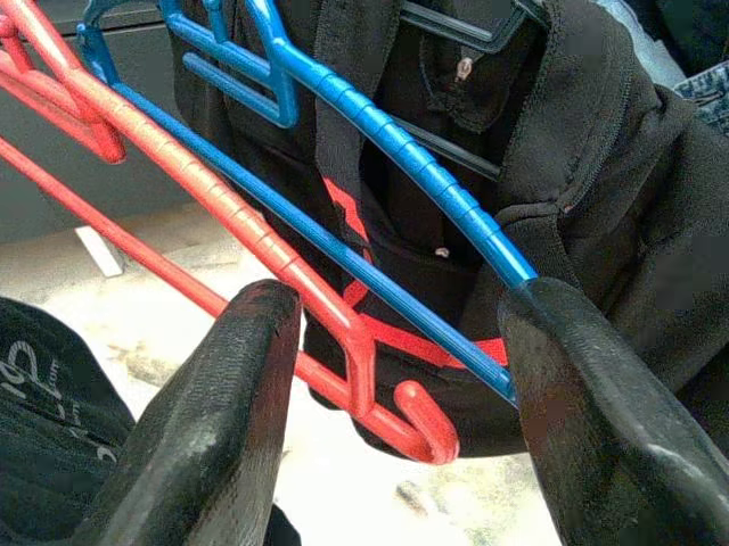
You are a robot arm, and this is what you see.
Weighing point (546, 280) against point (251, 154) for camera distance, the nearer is point (546, 280).
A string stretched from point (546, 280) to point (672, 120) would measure 0.112m.
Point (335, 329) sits 0.149m from the camera.
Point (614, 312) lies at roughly 0.215m from the camera.
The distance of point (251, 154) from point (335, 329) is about 0.170m.
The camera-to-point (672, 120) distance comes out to 0.158m.
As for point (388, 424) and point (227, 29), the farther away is point (227, 29).
